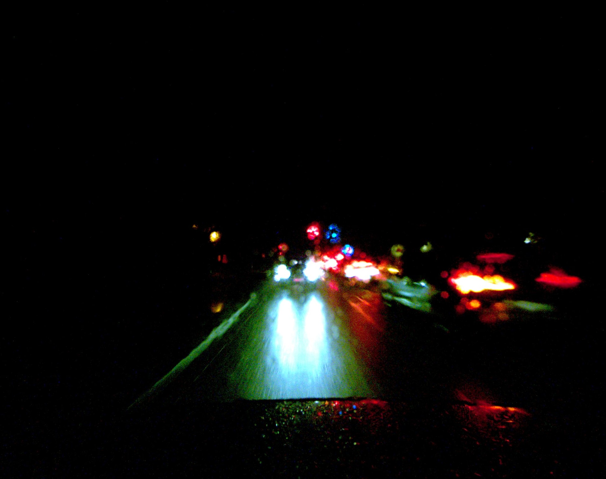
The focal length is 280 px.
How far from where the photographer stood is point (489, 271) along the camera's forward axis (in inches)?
174

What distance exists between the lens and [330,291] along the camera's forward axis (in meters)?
13.1

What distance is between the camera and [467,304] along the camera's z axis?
447 cm

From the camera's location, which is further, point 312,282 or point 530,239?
point 530,239

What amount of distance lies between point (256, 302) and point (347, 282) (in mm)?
4999

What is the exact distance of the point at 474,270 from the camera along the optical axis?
4.88m

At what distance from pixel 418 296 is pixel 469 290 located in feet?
5.77

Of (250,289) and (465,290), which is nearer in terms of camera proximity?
(465,290)

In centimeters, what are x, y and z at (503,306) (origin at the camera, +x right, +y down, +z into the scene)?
(303, 101, 414)

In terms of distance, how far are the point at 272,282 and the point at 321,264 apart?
14.2 metres

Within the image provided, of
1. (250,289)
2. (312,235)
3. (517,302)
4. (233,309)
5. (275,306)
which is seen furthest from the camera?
(312,235)

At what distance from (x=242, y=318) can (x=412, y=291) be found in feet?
15.2

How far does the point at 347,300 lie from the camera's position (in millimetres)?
10323

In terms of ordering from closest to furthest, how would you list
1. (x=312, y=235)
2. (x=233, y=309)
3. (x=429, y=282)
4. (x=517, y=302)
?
1. (x=517, y=302)
2. (x=429, y=282)
3. (x=233, y=309)
4. (x=312, y=235)

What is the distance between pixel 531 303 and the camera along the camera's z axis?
162 inches

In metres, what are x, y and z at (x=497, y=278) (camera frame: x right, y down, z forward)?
(3.03, 0.60, 4.30)

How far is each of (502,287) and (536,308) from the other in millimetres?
592

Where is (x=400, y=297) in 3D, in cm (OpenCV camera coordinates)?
(251, 148, 704)

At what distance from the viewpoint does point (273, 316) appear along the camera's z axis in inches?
310

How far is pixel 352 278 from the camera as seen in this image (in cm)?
1352

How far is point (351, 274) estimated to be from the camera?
44.5 ft

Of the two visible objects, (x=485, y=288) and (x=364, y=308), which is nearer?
(x=485, y=288)

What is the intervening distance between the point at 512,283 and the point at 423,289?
1.83 metres
